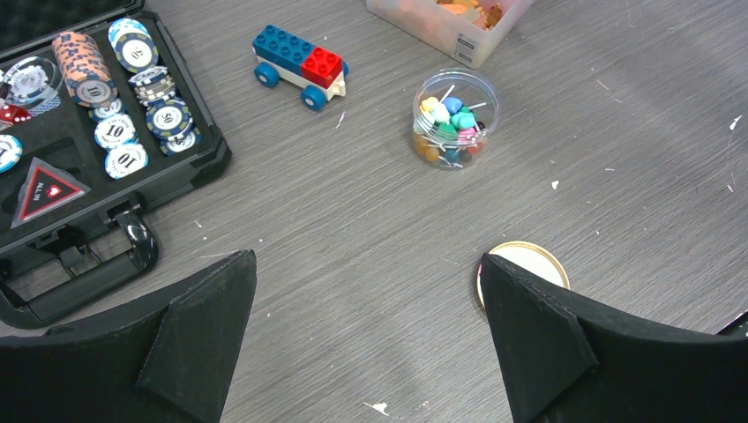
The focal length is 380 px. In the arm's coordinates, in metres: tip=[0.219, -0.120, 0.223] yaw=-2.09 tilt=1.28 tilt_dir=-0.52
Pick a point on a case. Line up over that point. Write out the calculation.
Case: pixel (50, 238)
Going straight down, the gripper lands at: (370, 326)
Error right in the image ≈ -0.274 m
Error up in the image ≈ 0.067 m
Image right, in the arm's axes = (cos(yaw), sin(yaw)) = (cos(-2.09), sin(-2.09)) = (-0.496, -0.868)
Image up, in the arm's axes = (-sin(yaw), cos(yaw)) = (0.868, -0.496)
Move = error right * image right + error up * image up = -0.274 * (-0.496, -0.868) + 0.067 * (0.868, -0.496) = (0.194, 0.205) m
New position = tip + move = (0.219, -0.120) + (0.194, 0.205) = (0.413, 0.085) m
Length of the move = sqrt(0.194^2 + 0.205^2) = 0.282 m
Lined up before the move (within 0.02 m)? 0.282 >= 0.02, so no
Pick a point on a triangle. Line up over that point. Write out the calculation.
Triangle: pixel (50, 189)
Going straight down, the gripper lands at: (370, 326)
Error right in the image ≈ -0.286 m
Error up in the image ≈ 0.112 m
Image right, in the arm's axes = (cos(yaw), sin(yaw)) = (cos(-2.09), sin(-2.09)) = (-0.496, -0.868)
Image up, in the arm's axes = (-sin(yaw), cos(yaw)) = (0.868, -0.496)
Move = error right * image right + error up * image up = -0.286 * (-0.496, -0.868) + 0.112 * (0.868, -0.496) = (0.239, 0.193) m
New position = tip + move = (0.219, -0.120) + (0.239, 0.193) = (0.458, 0.073) m
Length of the move = sqrt(0.239^2 + 0.193^2) = 0.307 m
Lined up before the move (within 0.02 m)? 0.307 >= 0.02, so no
